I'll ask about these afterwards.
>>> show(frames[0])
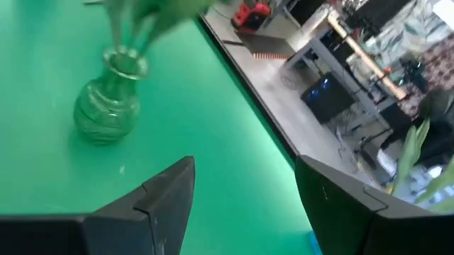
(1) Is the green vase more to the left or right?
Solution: left
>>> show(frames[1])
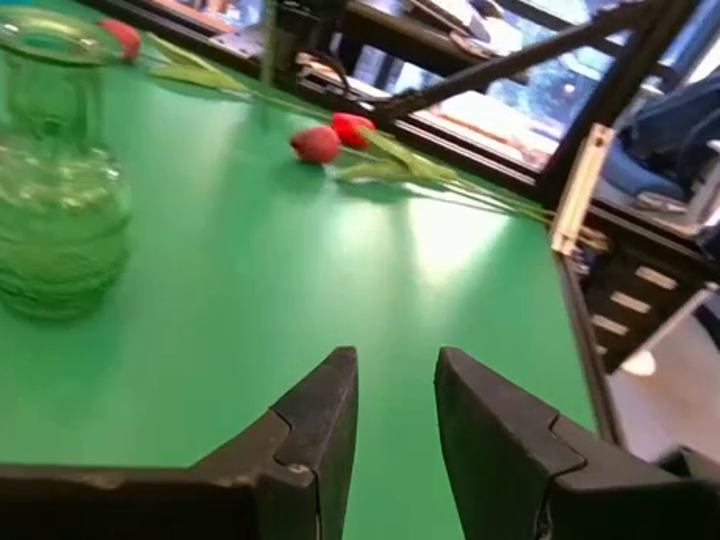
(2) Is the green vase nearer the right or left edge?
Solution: left
